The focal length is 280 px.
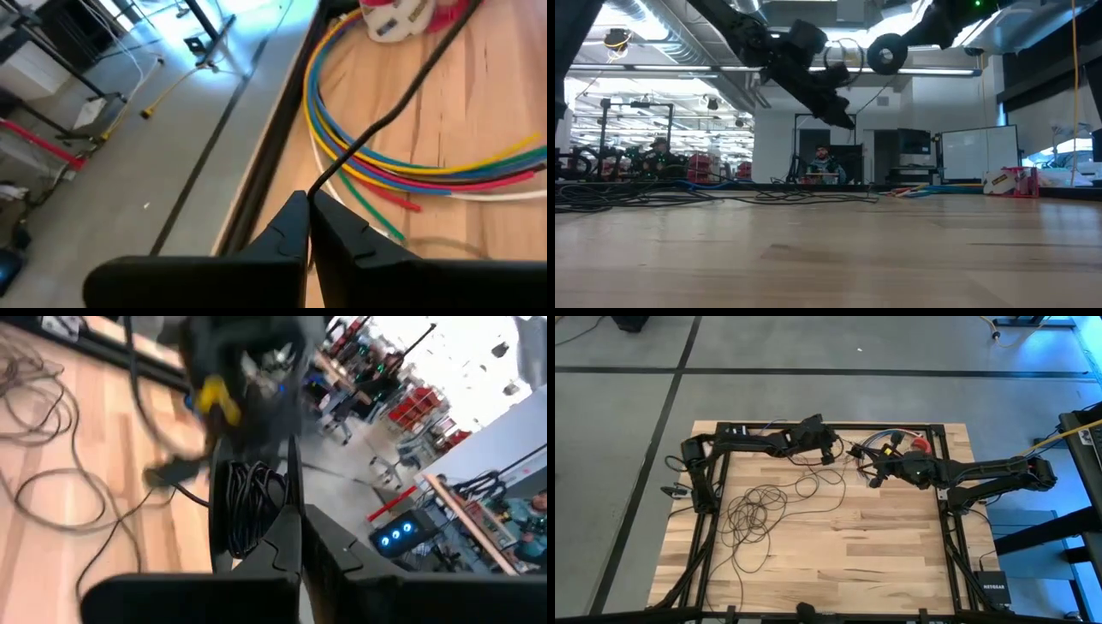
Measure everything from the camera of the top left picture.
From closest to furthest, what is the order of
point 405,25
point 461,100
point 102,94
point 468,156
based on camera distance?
1. point 468,156
2. point 461,100
3. point 405,25
4. point 102,94

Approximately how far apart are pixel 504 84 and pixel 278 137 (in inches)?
9.26

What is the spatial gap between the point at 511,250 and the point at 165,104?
256.1 centimetres

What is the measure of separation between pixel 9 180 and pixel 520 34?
11.940 feet

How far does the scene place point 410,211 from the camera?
234 millimetres

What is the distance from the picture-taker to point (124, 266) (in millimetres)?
35

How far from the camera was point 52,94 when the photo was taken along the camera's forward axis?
3771mm

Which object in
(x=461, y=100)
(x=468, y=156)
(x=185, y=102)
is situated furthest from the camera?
(x=185, y=102)

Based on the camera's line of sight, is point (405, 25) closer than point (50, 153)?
Yes

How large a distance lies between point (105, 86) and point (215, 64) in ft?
5.927

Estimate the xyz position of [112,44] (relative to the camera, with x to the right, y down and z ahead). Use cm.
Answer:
(-238.4, -164.0, 398.8)

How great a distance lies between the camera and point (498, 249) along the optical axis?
7.63 inches

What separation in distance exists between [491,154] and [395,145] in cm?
7.8

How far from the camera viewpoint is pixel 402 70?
0.329m

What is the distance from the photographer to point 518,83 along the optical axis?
0.839 feet

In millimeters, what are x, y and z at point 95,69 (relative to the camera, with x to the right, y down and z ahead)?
(-2609, -1267, 3951)

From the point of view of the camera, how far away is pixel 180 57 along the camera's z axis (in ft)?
9.539

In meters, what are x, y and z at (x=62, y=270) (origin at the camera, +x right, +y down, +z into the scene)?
(-1.335, 0.714, 1.712)

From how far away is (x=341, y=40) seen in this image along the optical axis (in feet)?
1.364

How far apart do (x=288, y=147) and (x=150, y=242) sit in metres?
1.476

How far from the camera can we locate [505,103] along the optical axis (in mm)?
251

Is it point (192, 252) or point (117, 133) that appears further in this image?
point (117, 133)

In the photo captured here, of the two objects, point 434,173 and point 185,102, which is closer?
point 434,173
